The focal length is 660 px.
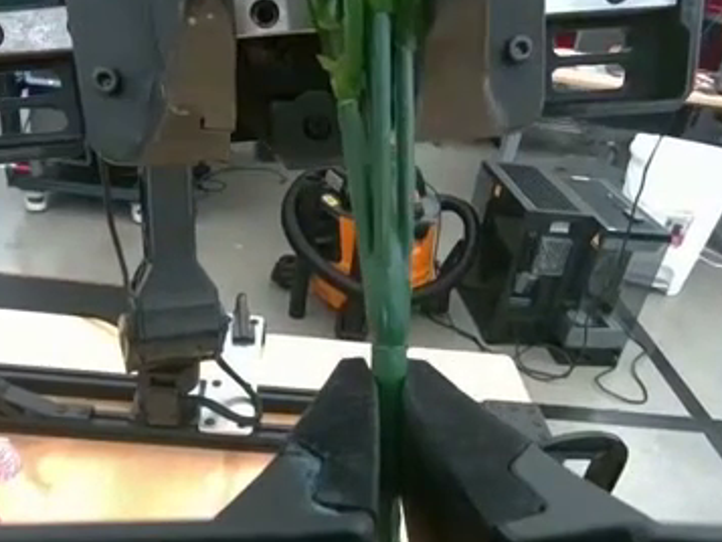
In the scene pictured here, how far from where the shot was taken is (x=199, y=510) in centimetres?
54.1

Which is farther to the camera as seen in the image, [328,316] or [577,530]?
[328,316]

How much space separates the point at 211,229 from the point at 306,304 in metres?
0.695

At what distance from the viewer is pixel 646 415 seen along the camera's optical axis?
85.29 inches

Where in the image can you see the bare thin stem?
(381, 344)

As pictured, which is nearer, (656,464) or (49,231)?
(656,464)

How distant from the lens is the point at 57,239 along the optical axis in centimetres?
249.4

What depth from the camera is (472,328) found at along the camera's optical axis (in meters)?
2.476

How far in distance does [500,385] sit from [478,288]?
71.16 inches

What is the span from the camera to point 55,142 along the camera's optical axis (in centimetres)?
14.4

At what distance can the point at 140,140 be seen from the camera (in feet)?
0.427

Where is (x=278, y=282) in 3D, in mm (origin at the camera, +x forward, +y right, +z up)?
(2510, -325, -43)

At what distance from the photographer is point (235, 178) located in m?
3.317

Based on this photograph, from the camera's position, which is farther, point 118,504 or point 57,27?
point 118,504

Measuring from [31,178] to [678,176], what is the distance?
2613 millimetres

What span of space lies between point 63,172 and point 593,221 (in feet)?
6.862

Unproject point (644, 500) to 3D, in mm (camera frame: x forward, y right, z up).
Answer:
(1838, 784, -639)

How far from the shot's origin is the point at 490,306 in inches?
95.02
